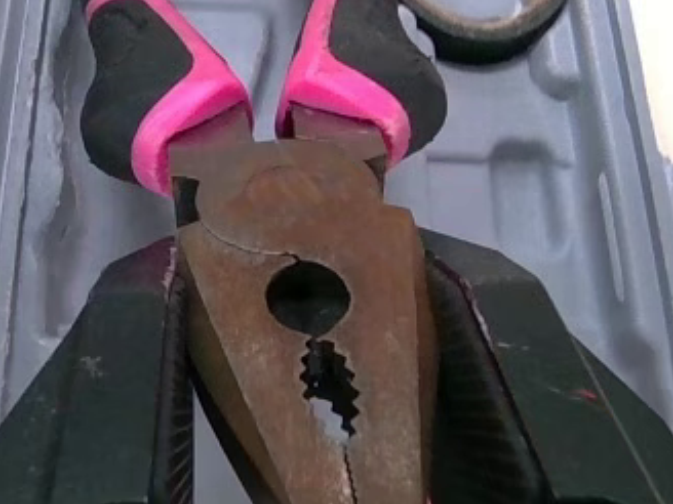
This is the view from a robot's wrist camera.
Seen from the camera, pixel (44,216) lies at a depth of 14 centimetres.
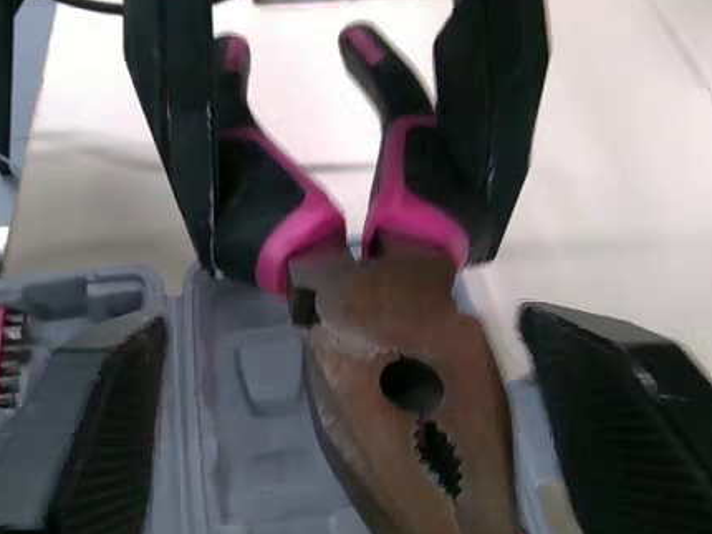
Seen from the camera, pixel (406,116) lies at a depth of 14 centimetres.
